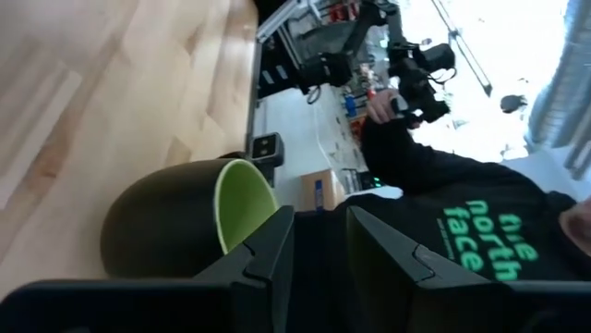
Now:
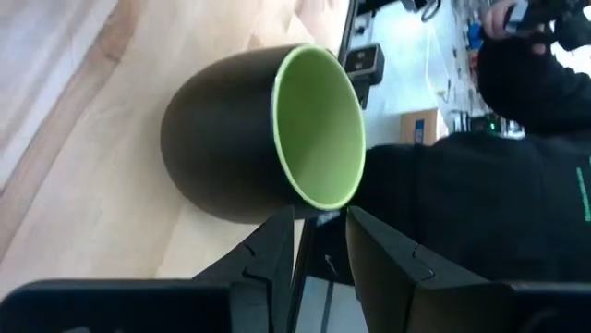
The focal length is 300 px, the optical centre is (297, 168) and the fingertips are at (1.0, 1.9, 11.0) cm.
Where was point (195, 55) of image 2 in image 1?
[125, 162]
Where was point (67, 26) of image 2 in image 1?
[8, 152]
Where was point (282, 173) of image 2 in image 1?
[221, 252]
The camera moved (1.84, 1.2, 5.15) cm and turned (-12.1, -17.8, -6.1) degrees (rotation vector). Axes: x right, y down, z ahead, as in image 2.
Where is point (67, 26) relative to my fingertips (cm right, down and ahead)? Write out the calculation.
Match in image 1: (8, 152)
Lens distortion: small
Without the rotation = (8, 152) rotated by (12.1, 17.8, 6.1) degrees = (148, 75)
Disparity in x = 148 - 67 = 81 px
Pixels from centre = 148 - 297 = -149 px
Depth = (focal length × move right - pixels from centre × move ahead) / disparity = (300 × 1.84 - (-149) × 5.15) / 81 = (552 - (-767.35)) / 81 = 1319.35 / 81 = 16.3 cm
Right of the camera ≈ -12.7 cm
Down from the camera ≈ -7.8 cm
From the fingertips = (right, down, depth) - fingertips = (-12.7, -7.8, 16.3) - (1.0, 1.9, 11.0) = (-13.7, -9.7, 5.3) cm
Between the fingers? no
